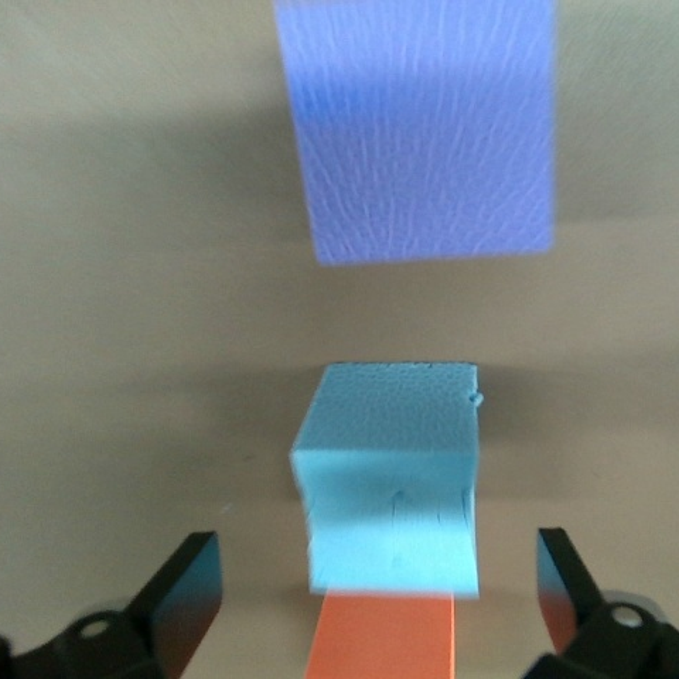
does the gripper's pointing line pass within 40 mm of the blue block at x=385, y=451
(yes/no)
yes
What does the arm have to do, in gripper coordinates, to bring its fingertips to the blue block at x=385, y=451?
2 mm to the right, then 25 mm up, then 8 mm forward
